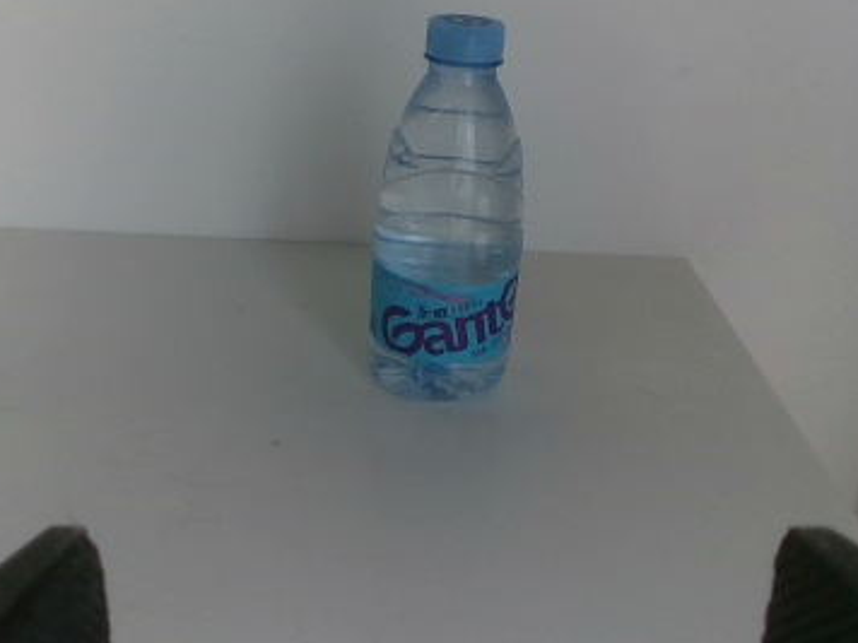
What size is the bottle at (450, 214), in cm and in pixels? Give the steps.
Real span ≈ 17.0 cm
Opposite edges: (434, 398), (469, 14)
Apparent span = √((469 - 434)² + (398 - 14)²) = 386 px
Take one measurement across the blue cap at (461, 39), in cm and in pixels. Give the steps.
Real span ≈ 3.3 cm
Opposite edges: (426, 37), (503, 43)
Apparent span = √((503 - 426)² + (43 - 37)²) = 77 px
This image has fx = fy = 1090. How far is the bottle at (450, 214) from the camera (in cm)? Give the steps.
Distance from the camera = focal length · real span / apparent span = 1090 · 17.0 / 386 = 48.0 cm
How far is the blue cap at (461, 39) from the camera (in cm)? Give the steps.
Distance from the camera = focal length · real span / apparent span = 1090 · 3.3 / 77 = 46.7 cm
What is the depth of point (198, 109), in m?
0.62
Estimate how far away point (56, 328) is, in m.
0.54
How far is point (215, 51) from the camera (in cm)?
60.9
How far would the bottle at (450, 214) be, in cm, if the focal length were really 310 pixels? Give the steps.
Distance from the camera = focal length · real span / apparent span = 310 · 17.0 / 386 = 13.7 cm
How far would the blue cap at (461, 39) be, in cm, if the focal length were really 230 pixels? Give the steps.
Distance from the camera = focal length · real span / apparent span = 230 · 3.3 / 77 = 9.9 cm
